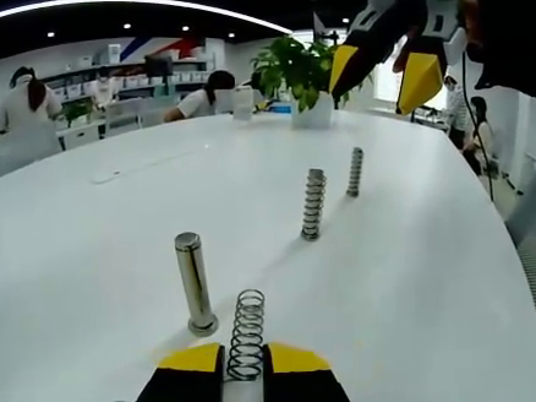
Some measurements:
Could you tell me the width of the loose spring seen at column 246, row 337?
Roughly 1.6 cm
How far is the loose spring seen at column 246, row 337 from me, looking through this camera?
Roughly 12.8 cm
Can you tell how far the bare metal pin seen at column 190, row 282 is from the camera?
Roughly 11.5 cm
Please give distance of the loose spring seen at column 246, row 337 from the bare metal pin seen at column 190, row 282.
Roughly 4.4 cm
